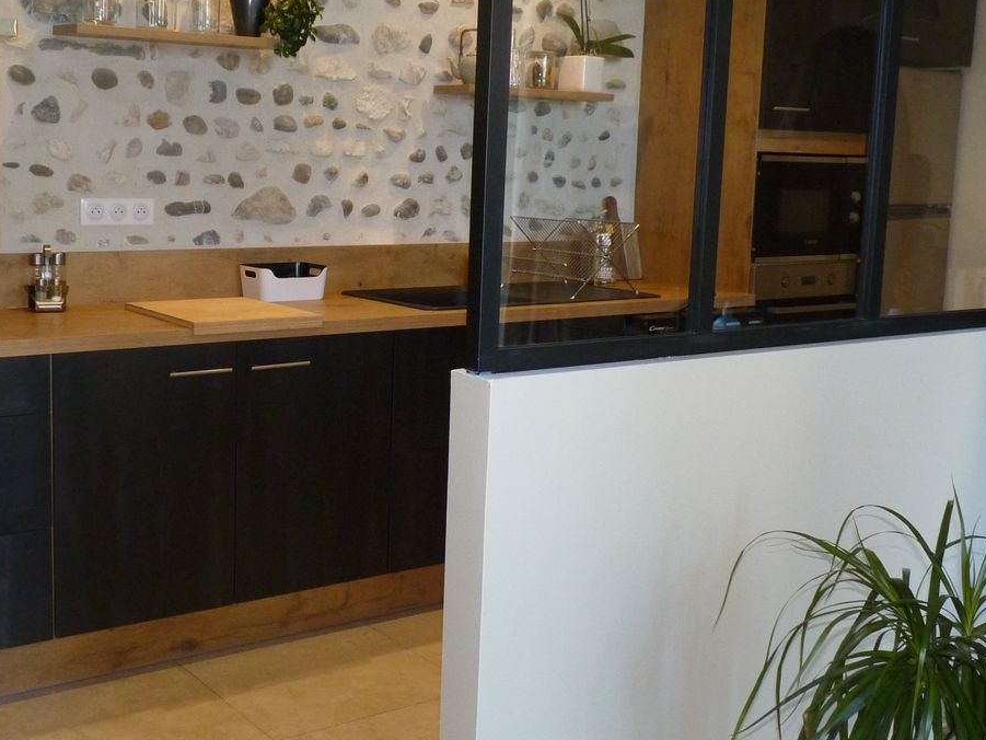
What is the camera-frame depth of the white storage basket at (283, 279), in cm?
388.7
